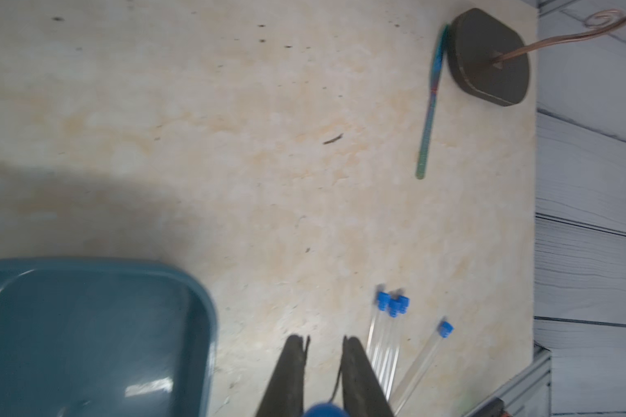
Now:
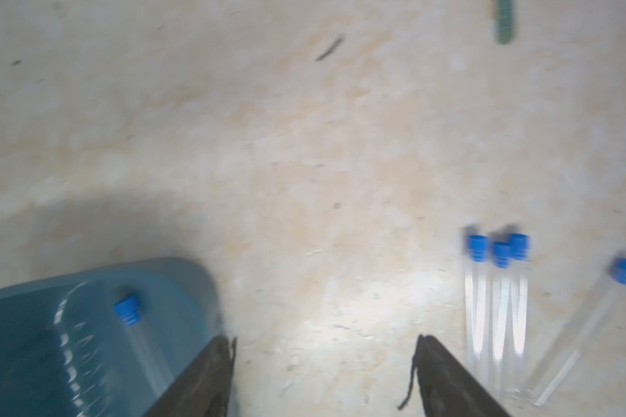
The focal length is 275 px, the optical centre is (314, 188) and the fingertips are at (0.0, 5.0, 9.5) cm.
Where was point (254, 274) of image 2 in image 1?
[228, 293]
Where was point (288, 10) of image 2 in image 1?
[315, 102]
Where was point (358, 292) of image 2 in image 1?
[303, 322]
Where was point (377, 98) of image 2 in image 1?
[351, 183]
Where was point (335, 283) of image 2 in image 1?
[290, 312]
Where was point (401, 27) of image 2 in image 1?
[373, 145]
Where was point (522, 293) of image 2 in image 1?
[397, 337]
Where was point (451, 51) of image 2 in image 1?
[394, 171]
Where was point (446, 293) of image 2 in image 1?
[358, 331]
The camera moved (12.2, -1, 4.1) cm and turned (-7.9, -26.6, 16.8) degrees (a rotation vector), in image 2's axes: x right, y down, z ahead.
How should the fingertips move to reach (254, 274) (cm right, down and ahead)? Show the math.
Match in image 1: (228, 293)
Lens distortion: small
Corrected for the turn = (228, 293) rotated by (7.9, 26.6, -16.8) degrees = (385, 251)
Disparity in x = 385 - 254 = 131 px
Pixels from centre = 385 - 314 = 71 px
Depth = (focal length × move right - pixels from centre × move ahead) / disparity = (275 × 12.2 - 71 × 4.1) / 131 = (3355 - 291.1) / 131 = 3063.9 / 131 = 23.4 cm
Right of the camera ≈ -5.1 cm
Down from the camera ≈ 6.9 cm
Offset = (right, down, depth) - fingertips = (-5.1, 6.9, 23.4) - (0.0, 5.0, 9.5) = (-5.1, 1.9, 13.9) cm
Between the fingers? no
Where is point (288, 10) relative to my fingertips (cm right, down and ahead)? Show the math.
Match in image 1: (315, 102)
Lens distortion: small
Corrected for the turn = (315, 102) rotated by (7.9, 26.6, -16.8) degrees = (418, 31)
Disparity in x = 418 - 288 = 130 px
Pixels from centre = 418 - 314 = 104 px
Depth = (focal length × move right - pixels from centre × move ahead) / disparity = (275 × 12.2 - 104 × 4.1) / 130 = (3355 - 426.4) / 130 = 2928.6 / 130 = 22.5 cm
Right of the camera ≈ -2.2 cm
Down from the camera ≈ -13.7 cm
Offset = (right, down, depth) - fingertips = (-2.2, -13.7, 22.5) - (0.0, 5.0, 9.5) = (-2.2, -18.7, 13.0) cm
Between the fingers? no
